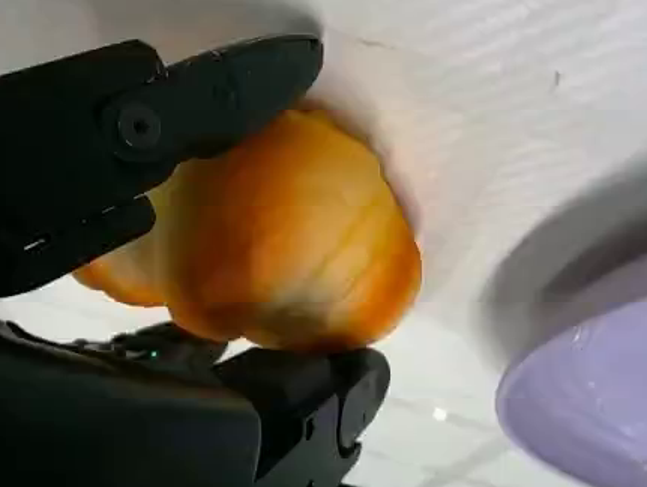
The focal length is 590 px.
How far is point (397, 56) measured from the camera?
0.123 m

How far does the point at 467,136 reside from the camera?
0.450 ft

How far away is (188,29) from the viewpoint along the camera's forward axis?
0.128m

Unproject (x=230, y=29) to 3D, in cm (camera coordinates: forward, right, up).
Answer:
(12.6, -2.0, 4.6)

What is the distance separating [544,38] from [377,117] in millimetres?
39

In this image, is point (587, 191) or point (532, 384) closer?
point (587, 191)

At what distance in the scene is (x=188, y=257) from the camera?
113 millimetres

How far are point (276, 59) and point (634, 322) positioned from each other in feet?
0.426

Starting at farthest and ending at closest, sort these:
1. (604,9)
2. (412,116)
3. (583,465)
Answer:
1. (583,465)
2. (412,116)
3. (604,9)

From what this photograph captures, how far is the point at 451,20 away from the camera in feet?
0.375

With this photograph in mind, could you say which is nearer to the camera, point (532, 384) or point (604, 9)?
point (604, 9)

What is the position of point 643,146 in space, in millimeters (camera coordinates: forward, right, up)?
(130, 67, 20)

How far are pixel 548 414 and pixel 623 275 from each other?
0.085m

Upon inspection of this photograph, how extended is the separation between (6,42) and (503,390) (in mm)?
163

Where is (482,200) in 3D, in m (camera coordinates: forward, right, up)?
(0.154, 0.040, 0.011)

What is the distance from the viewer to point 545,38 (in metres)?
0.114

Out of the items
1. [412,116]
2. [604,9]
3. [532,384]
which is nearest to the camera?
[604,9]

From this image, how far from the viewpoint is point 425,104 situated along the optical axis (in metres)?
0.132

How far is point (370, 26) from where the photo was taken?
119 millimetres

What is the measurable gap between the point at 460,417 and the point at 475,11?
0.695 feet

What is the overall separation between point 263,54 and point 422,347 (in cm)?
15.6

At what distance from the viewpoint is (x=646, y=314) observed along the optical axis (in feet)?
0.552
